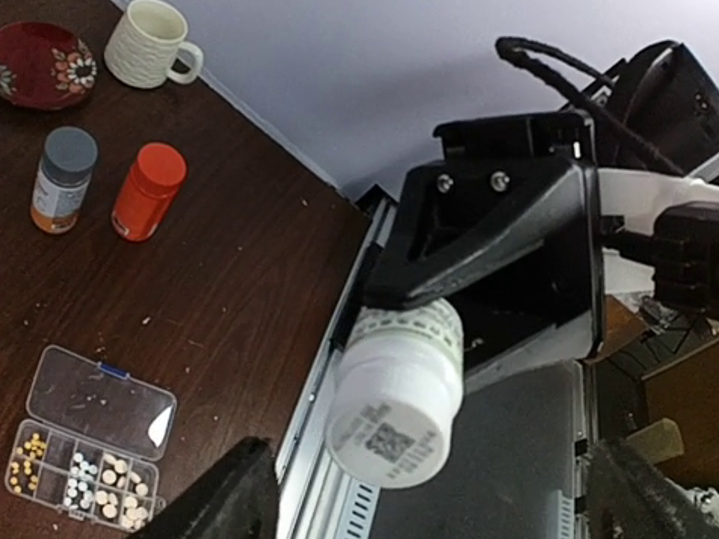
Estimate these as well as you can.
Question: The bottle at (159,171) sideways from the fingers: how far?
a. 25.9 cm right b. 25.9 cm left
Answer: b

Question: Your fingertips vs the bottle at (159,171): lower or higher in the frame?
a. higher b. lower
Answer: b

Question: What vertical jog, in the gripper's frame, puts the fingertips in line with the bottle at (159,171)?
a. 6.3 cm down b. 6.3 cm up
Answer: a

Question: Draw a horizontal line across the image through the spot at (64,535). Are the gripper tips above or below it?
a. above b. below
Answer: a

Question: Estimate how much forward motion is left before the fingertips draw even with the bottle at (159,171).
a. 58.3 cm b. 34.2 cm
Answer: b

